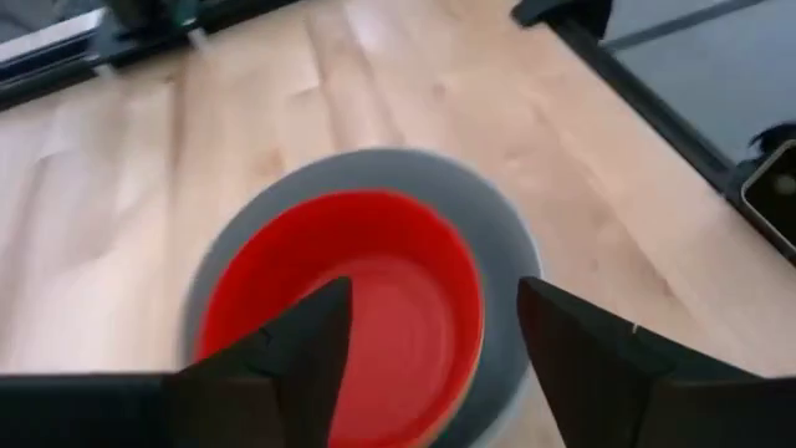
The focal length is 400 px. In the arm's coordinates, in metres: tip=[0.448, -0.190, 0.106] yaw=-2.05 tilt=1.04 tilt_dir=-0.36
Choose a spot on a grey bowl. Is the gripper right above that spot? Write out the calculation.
Grey bowl: pixel (416, 173)
Spot straight below the gripper: (466, 406)
Error right in the picture ≈ -0.011 m
Error up in the picture ≈ 0.091 m
Picture right, in the arm's axes = (cos(yaw), sin(yaw)) = (cos(-2.05), sin(-2.05)) = (-0.461, -0.887)
Picture up, in the arm's axes = (-sin(yaw), cos(yaw)) = (0.887, -0.461)
Move = error right × picture right + error up × picture up = -0.011 × (-0.461, -0.887) + 0.091 × (0.887, -0.461) = (0.086, -0.032) m
Target = tip + move = (0.448, -0.190) + (0.086, -0.032) = (0.534, -0.222) m
Length of the move = √(0.086² + (-0.032)²) = 0.092 m
Lined up (within 0.02 m)? 0.092 ≥ 0.02, so no
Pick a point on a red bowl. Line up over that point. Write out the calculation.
Red bowl: pixel (366, 235)
Spot straight below the gripper: (466, 406)
Error right in the picture ≈ -0.040 m
Error up in the picture ≈ 0.070 m
Picture right, in the arm's axes = (cos(yaw), sin(yaw)) = (cos(-2.05), sin(-2.05)) = (-0.461, -0.887)
Picture up, in the arm's axes = (-sin(yaw), cos(yaw)) = (0.887, -0.461)
Move = error right × picture right + error up × picture up = -0.040 × (-0.461, -0.887) + 0.070 × (0.887, -0.461) = (0.081, 0.003) m
Target = tip + move = (0.448, -0.190) + (0.081, 0.003) = (0.529, -0.187) m
Length of the move = √(0.081² + 0.003²) = 0.081 m
Lined up before the move (within 0.02 m)? 0.081 ≥ 0.02, so no
